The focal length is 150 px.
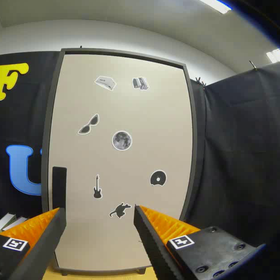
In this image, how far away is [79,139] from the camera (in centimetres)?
30.3

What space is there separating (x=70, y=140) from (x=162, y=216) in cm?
25.8

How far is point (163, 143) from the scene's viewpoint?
363 mm

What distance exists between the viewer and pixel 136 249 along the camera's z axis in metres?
0.33

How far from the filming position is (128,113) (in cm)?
34.5

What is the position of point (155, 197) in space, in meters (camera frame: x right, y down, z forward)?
(0.046, 0.160, 0.345)

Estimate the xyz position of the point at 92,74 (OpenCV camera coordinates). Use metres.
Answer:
(-0.110, -0.195, 0.330)

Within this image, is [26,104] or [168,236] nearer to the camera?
[168,236]

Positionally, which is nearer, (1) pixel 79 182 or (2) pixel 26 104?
(1) pixel 79 182

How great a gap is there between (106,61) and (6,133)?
72.8 cm

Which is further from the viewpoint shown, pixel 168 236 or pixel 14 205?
pixel 14 205

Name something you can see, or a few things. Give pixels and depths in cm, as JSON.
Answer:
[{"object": "closed beige cabinet door", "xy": [118, 157], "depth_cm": 32.7}]

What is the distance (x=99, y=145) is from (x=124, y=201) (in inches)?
6.41

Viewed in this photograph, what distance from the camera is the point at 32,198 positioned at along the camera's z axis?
23.02 inches

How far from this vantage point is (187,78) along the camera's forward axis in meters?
0.42

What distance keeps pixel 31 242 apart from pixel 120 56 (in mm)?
477

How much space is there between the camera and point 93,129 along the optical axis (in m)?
0.32

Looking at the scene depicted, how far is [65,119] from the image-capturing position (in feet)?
0.98
